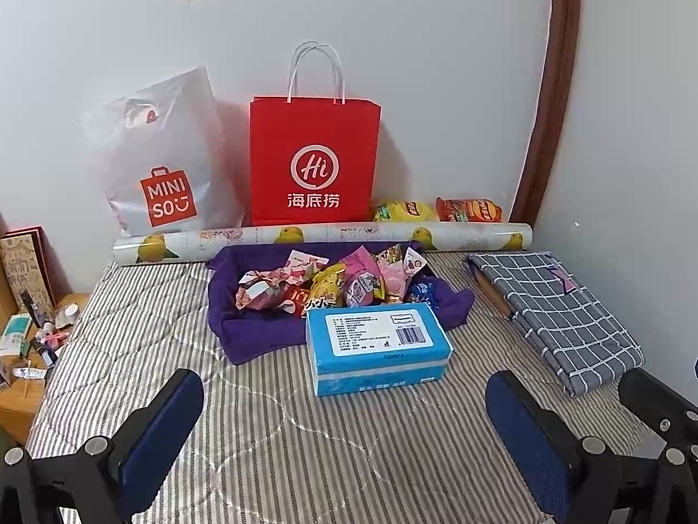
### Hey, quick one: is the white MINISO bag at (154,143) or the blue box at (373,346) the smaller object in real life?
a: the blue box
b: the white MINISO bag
a

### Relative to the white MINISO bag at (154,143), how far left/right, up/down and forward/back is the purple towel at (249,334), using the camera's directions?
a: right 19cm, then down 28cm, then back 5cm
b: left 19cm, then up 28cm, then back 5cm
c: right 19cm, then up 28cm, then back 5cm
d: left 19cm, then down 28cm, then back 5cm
a

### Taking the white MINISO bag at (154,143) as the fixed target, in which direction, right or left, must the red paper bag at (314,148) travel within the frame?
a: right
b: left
b

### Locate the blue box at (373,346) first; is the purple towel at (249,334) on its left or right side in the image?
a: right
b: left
b

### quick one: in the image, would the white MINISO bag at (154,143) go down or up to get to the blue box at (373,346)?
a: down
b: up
a

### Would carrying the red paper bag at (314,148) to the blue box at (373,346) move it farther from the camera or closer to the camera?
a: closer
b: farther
a

